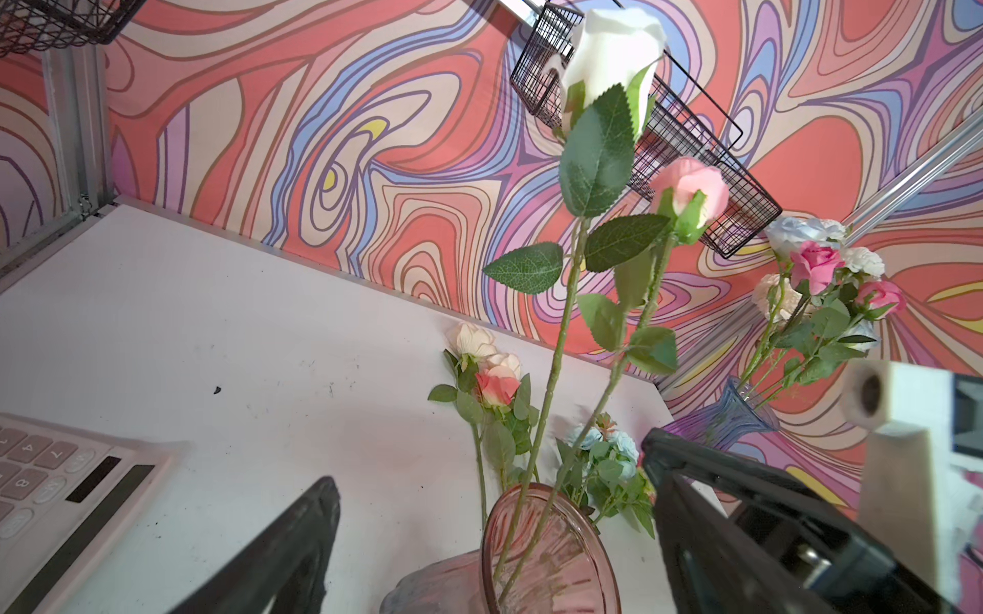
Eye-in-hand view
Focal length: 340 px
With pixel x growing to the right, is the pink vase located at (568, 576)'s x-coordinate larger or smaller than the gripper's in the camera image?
Larger

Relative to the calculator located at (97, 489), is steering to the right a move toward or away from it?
Away from

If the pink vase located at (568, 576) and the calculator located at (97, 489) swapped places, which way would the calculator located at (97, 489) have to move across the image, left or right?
Right

